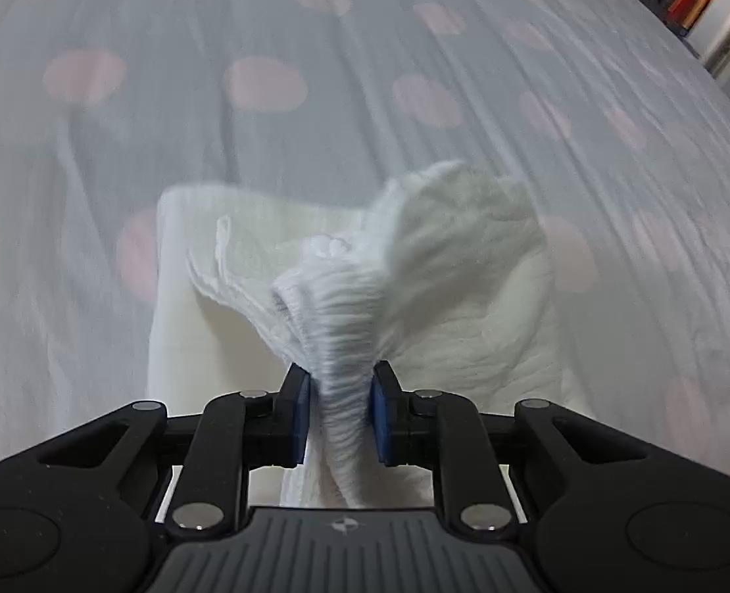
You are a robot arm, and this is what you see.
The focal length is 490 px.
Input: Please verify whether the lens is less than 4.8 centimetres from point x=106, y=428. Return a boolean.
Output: False
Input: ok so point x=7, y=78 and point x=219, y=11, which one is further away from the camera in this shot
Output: Point x=219, y=11.
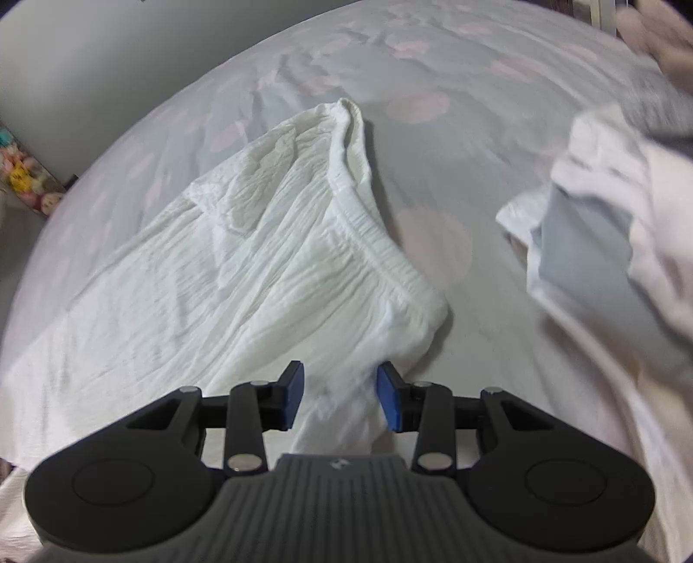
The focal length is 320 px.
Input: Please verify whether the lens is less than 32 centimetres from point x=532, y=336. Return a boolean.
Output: True
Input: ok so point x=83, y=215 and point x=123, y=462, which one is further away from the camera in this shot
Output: Point x=83, y=215.
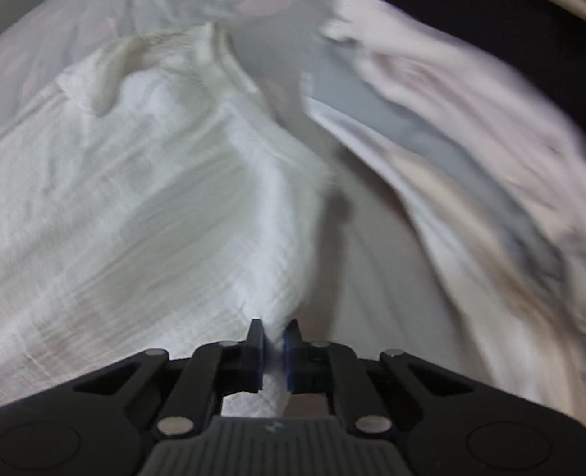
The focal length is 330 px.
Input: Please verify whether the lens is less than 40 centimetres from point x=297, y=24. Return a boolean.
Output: True
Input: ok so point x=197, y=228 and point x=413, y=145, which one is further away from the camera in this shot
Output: Point x=197, y=228.
